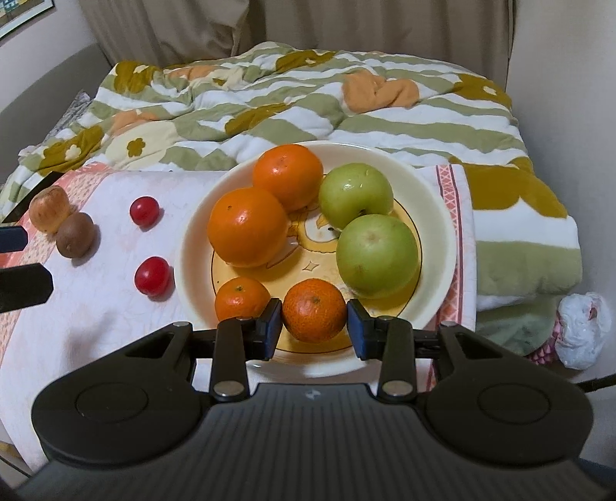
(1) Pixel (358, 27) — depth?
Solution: 1009 millimeters
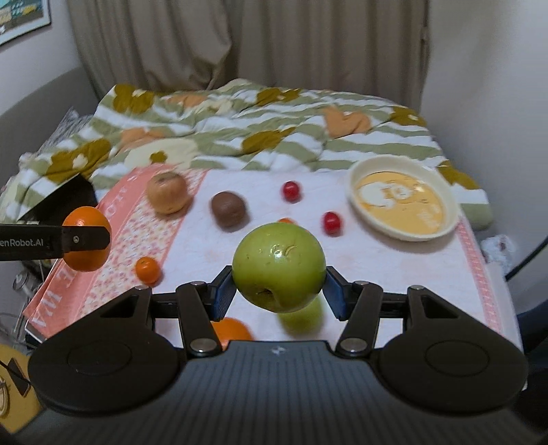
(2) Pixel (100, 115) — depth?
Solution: 963 millimeters
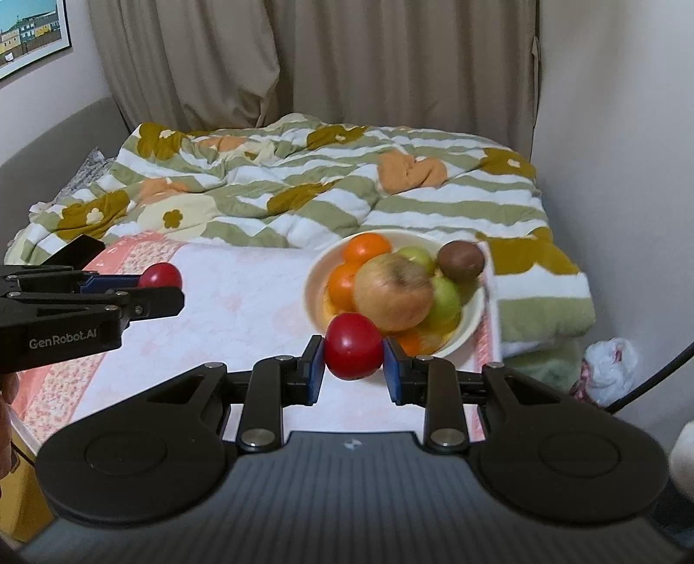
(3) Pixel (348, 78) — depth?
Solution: 1280 millimeters
